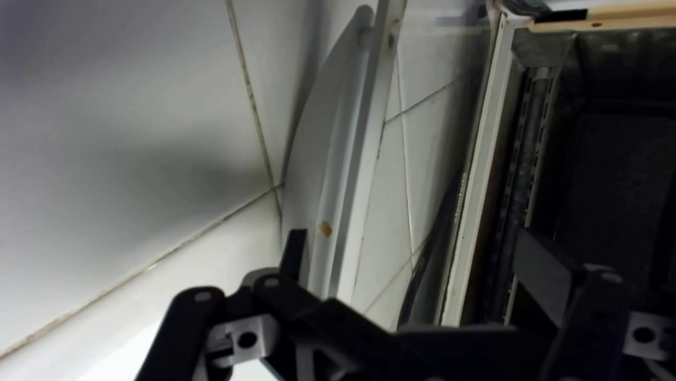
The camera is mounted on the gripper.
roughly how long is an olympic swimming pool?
an olympic swimming pool is 50 metres long.
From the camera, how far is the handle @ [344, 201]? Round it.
0.15 m
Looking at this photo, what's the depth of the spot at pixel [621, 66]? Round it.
0.31 m
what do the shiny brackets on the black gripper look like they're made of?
they look like they're made of metal.
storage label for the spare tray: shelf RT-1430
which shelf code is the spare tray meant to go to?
shelf RT-1430
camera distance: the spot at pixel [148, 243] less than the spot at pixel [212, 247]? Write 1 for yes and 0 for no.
1
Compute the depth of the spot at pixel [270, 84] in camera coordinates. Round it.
0.16 m
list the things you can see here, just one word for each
tiles, oven, handle, gripper
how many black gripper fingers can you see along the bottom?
two of them
